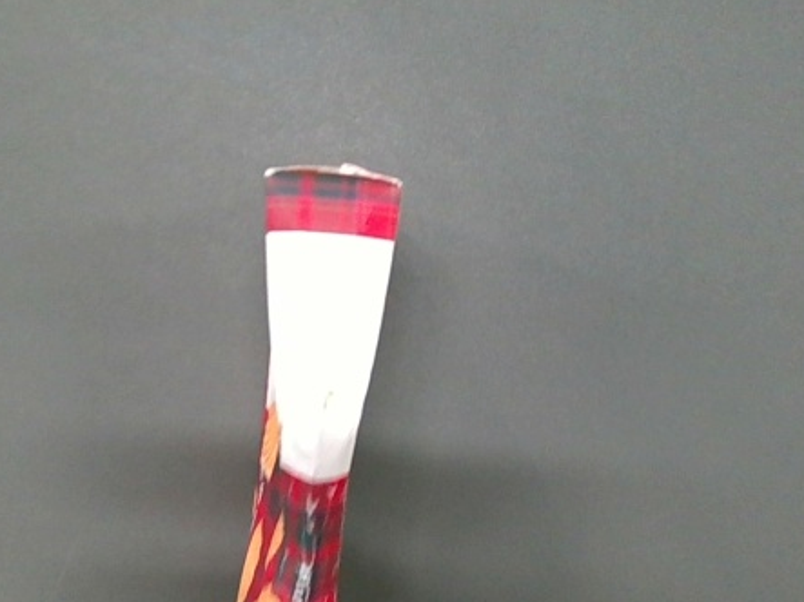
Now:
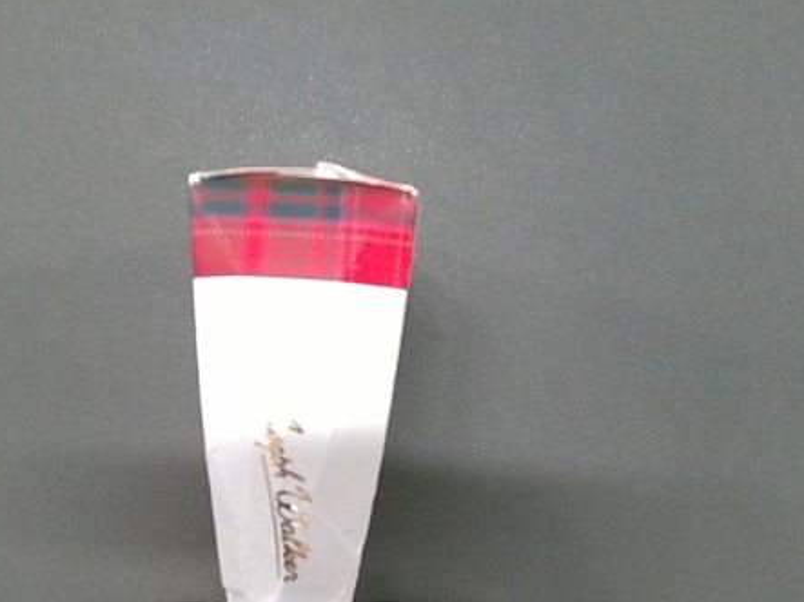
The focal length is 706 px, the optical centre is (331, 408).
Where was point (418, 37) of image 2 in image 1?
[404, 59]
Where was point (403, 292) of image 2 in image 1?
[392, 243]
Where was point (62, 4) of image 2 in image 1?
[143, 27]
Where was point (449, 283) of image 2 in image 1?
[422, 241]
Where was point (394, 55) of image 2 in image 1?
[387, 72]
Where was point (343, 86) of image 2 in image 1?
[349, 94]
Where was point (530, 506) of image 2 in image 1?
[478, 404]
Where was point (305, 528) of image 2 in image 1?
[329, 384]
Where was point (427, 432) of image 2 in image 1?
[404, 349]
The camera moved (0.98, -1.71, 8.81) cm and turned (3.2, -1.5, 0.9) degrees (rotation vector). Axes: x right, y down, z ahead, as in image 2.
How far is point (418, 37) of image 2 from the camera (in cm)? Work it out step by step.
In image 1: (404, 59)
Lens distortion: small
With the camera's turn undone = (404, 59) rotated by (-3.2, 1.5, -0.9) degrees = (416, 105)
Parallax in y = 105 - 37 = 68 px
Pixels from centre = 105 - 408 = -303 px
Depth = (focal length × move down - pixels from centre × move ahead) / parallax = (706 × (-1.71) - (-303) × 8.81) / 68 = (-1207.26 - (-2669.43)) / 68 = 1462.17 / 68 = 21.5 cm
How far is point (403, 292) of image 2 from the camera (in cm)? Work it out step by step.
In image 1: (392, 243)
Lens distortion: small
With the camera's turn undone = (392, 243) rotated by (-3.2, 1.5, -0.9) degrees = (408, 283)
Parallax in y = 283 - 292 = -9 px, too small to triangulate
Depth ≈ 12.6 cm
